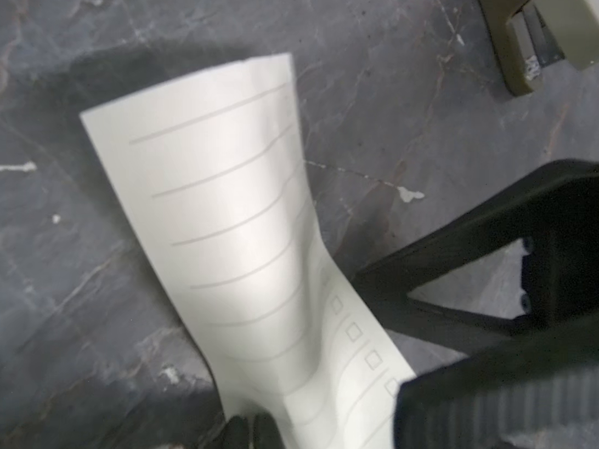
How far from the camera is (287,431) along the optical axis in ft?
0.312

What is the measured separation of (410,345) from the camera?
5.67 inches

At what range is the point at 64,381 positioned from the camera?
7.3 cm

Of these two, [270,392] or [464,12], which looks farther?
[464,12]

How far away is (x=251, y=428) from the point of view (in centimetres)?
8.9

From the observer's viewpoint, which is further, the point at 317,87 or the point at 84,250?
the point at 317,87

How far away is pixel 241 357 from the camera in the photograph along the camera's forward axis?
8.9 cm

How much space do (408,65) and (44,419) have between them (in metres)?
0.166

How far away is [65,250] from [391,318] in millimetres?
99

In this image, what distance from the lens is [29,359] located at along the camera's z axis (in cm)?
6.9

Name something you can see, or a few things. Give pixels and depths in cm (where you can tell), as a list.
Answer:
- beige-and-olive stapler (546,13): 18.7 cm
- receipt (226,208)

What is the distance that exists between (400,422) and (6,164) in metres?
0.091

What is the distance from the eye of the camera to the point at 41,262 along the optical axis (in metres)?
0.072

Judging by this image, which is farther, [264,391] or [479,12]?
[479,12]

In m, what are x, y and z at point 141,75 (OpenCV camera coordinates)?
(-0.041, -0.036, 0.088)

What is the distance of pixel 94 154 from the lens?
8.0 centimetres

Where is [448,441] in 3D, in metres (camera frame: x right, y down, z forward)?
(0.025, 0.035, 0.068)

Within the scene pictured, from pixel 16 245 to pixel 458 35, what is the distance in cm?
19.7
